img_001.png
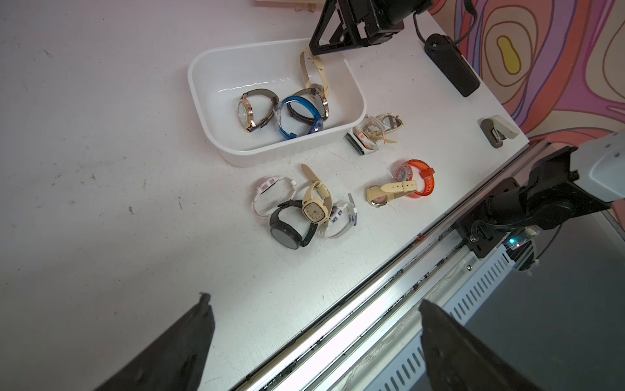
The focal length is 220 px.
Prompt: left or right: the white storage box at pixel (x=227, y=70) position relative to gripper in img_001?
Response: left

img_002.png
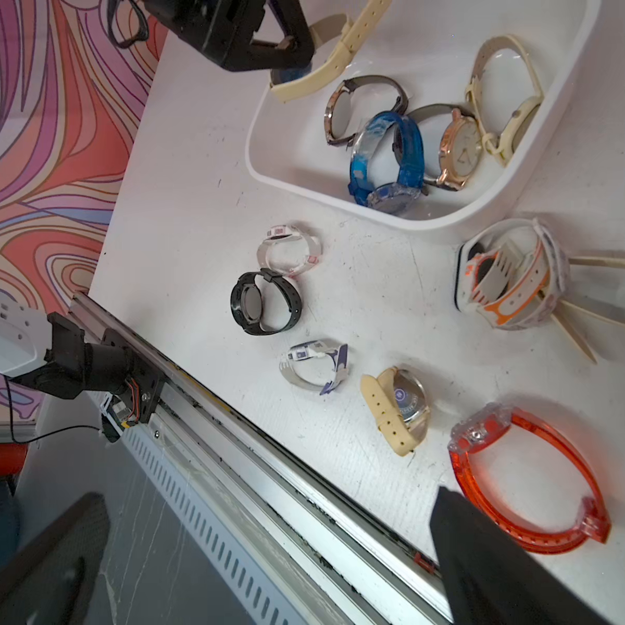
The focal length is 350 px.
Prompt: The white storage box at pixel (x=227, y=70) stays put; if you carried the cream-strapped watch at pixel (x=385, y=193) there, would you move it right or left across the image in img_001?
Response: left

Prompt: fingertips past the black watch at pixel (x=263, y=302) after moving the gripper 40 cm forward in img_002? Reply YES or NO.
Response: YES.

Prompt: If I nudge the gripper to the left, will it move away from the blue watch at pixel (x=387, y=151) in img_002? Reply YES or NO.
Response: YES.

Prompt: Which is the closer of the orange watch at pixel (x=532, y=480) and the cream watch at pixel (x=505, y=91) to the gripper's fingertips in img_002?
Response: orange watch

